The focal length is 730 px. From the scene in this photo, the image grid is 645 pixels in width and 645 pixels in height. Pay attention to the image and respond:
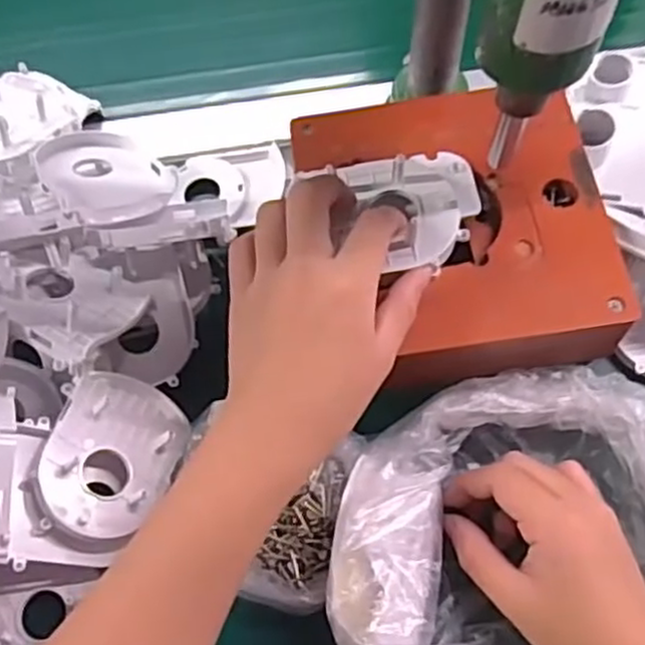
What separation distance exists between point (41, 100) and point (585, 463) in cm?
38.8

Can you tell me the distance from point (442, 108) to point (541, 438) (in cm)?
18.4

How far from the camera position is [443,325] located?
1.204 ft

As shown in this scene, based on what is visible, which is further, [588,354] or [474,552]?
[588,354]

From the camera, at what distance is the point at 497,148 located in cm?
34.5

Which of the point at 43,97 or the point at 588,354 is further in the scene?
the point at 43,97

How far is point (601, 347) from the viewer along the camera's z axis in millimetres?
379

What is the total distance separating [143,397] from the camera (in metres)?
0.385

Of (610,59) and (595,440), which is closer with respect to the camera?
(595,440)

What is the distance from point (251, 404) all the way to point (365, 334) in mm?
59

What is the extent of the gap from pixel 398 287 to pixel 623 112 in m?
0.215

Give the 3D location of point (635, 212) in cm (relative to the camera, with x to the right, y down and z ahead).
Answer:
(18.4, -6.3, 44.7)

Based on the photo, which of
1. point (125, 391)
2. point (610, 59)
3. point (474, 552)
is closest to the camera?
point (474, 552)

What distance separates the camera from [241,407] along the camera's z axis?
1.047 ft

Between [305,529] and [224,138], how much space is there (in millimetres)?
259

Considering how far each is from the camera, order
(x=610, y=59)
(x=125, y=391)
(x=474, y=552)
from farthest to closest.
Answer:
(x=610, y=59) > (x=125, y=391) > (x=474, y=552)

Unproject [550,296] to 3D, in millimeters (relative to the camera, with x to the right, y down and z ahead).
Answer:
(111, -11, 365)

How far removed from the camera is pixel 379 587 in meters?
0.331

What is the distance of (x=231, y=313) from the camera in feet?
1.122

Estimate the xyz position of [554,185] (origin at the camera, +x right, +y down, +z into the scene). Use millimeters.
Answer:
(119, -69, 390)

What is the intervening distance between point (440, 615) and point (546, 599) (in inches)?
2.00

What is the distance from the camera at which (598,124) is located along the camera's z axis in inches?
17.20

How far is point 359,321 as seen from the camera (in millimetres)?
310
